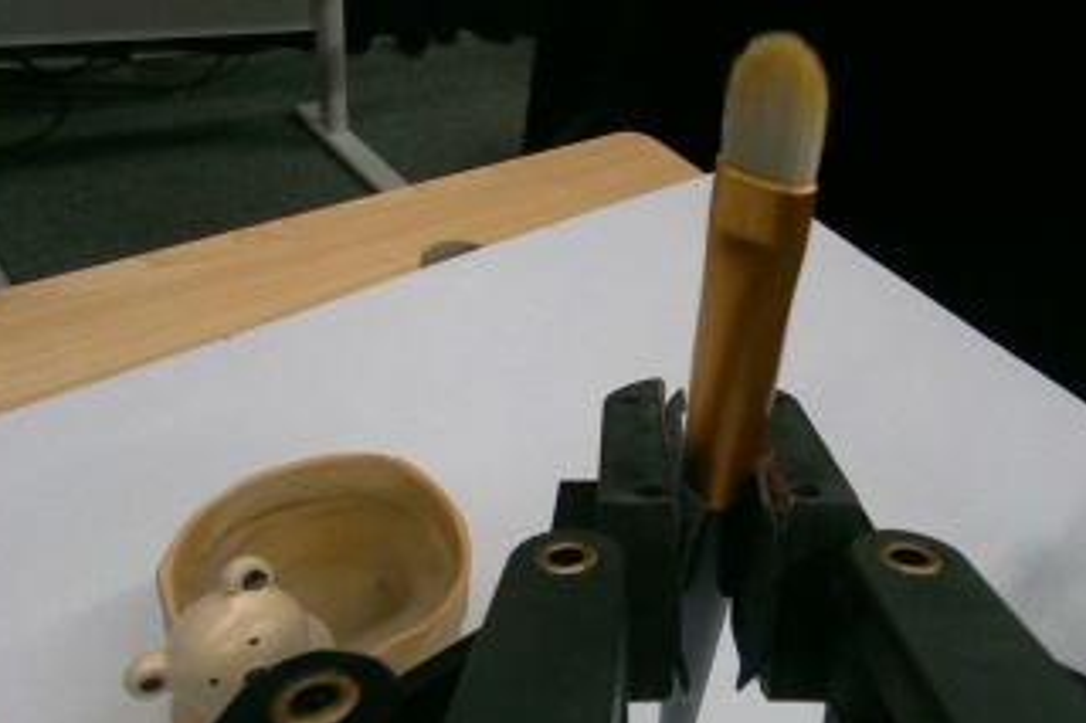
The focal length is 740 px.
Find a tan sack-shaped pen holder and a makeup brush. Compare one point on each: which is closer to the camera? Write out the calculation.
Tan sack-shaped pen holder: at (317, 558), depth ≈ 23.9 cm
Makeup brush: at (772, 123), depth ≈ 6.6 cm
Comparison: 6.6 < 23.9
Answer: makeup brush
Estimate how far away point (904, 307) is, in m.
0.488
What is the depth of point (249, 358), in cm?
33.3
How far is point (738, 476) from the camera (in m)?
0.088
